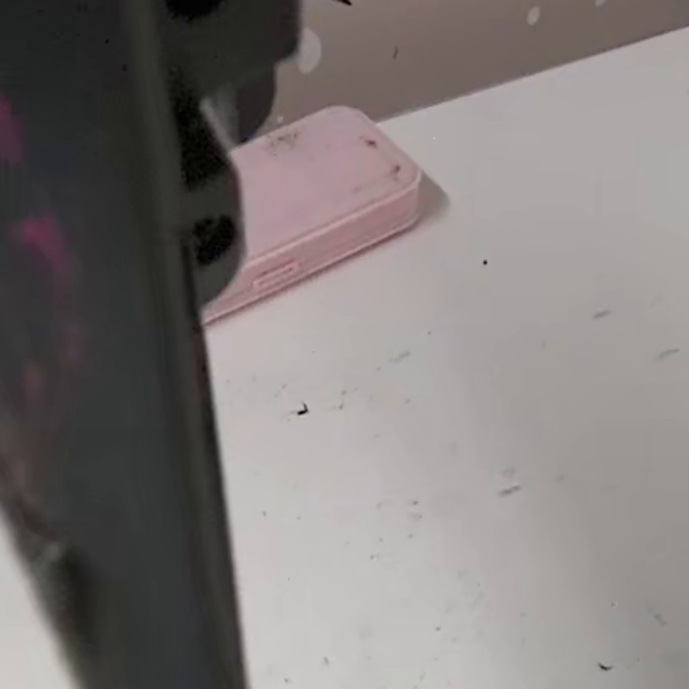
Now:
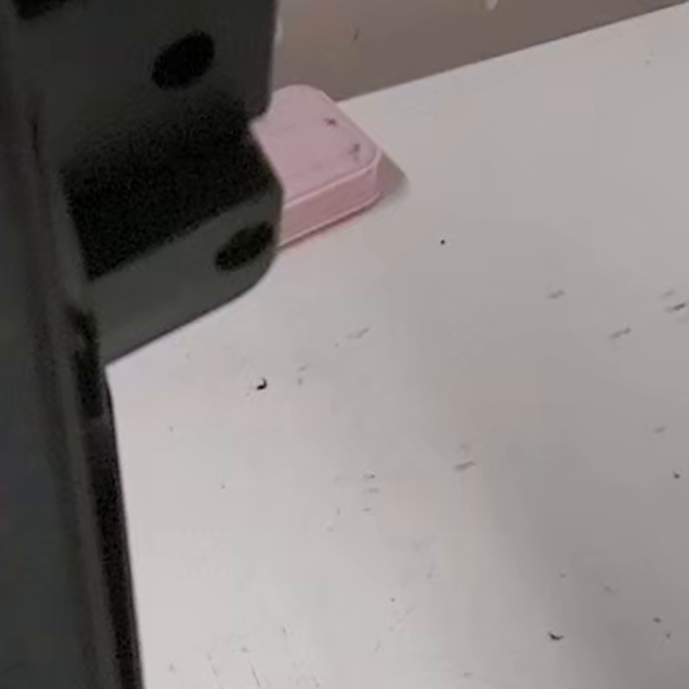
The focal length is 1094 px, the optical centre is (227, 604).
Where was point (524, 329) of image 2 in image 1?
[570, 350]
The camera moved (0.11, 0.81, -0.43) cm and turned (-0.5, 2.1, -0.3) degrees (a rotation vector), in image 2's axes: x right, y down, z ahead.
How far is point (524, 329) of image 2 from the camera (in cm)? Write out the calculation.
In image 1: (570, 350)
Lens distortion: small, but non-square pixels can throw off triangulation
Estimated depth ≈ 56.7 cm
